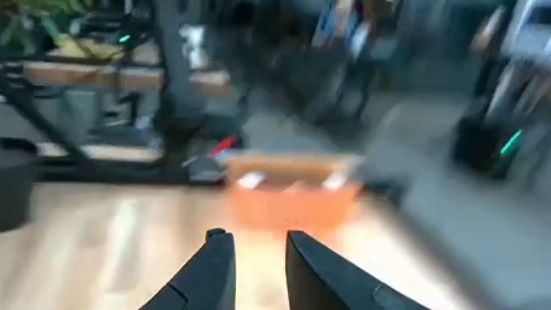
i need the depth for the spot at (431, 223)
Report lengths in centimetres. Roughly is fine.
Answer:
267 cm
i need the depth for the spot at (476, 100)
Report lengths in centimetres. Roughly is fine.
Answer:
459 cm
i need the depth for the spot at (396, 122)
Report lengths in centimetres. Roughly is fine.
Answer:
476 cm
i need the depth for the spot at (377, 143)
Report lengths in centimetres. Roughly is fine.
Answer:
416 cm
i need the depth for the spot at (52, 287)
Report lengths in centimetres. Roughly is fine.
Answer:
42 cm
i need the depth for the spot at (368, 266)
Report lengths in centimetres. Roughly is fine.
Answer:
57 cm
